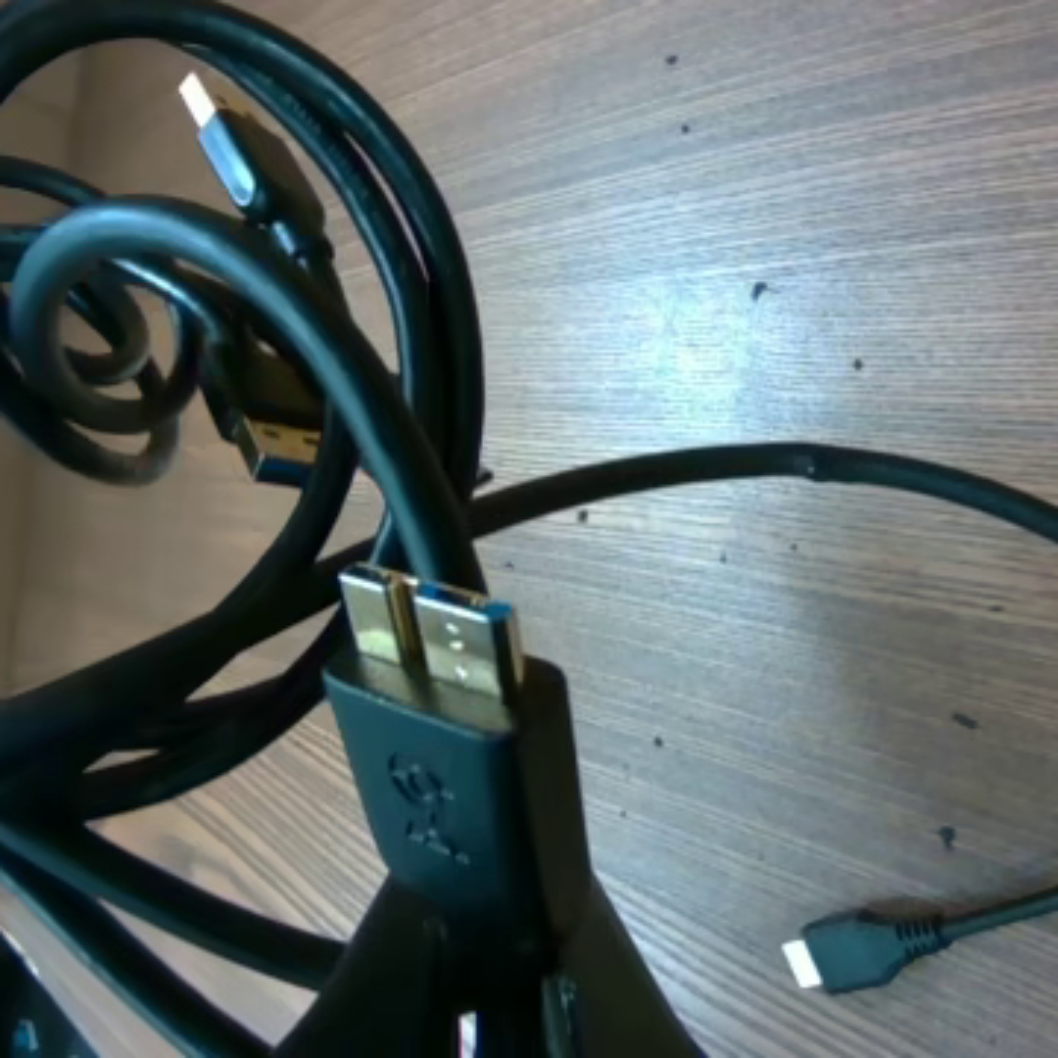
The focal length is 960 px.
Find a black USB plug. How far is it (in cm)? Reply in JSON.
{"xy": [853, 950], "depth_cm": 28.2}
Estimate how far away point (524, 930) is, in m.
0.079
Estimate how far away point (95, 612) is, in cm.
68.6
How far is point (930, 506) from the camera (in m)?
0.281
